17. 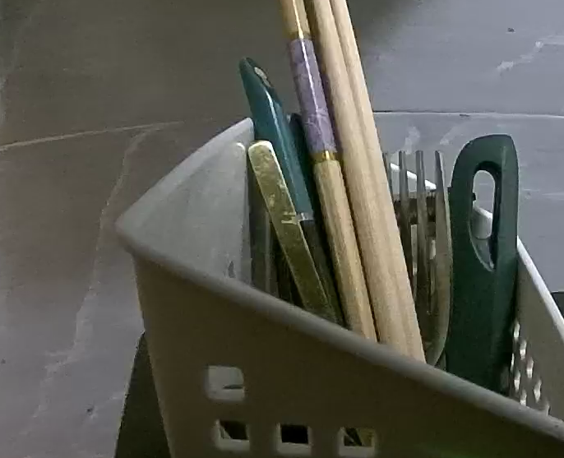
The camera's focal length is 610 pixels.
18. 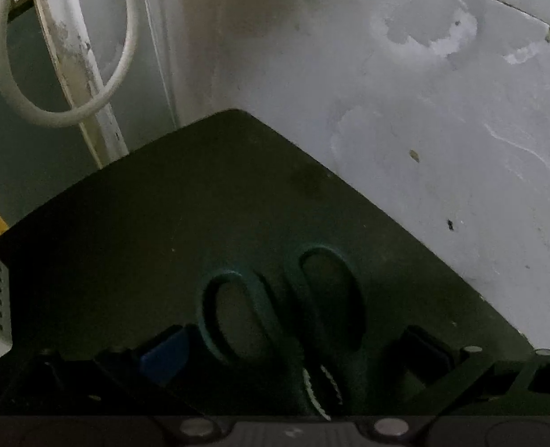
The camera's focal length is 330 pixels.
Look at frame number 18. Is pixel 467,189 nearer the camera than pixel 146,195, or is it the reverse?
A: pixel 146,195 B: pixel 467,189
B
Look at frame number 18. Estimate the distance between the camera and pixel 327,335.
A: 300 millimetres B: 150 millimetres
B
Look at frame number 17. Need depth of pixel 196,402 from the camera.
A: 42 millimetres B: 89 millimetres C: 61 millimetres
B
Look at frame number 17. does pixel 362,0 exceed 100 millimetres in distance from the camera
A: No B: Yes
B
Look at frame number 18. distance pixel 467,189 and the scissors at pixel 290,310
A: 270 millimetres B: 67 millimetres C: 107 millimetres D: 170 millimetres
C
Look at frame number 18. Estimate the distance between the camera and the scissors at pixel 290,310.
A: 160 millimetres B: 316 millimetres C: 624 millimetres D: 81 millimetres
A
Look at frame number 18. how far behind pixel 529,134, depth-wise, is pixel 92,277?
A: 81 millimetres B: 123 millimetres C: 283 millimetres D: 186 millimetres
A
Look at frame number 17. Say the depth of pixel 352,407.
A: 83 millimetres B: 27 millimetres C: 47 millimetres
A
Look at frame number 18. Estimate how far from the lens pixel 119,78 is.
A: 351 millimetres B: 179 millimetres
A
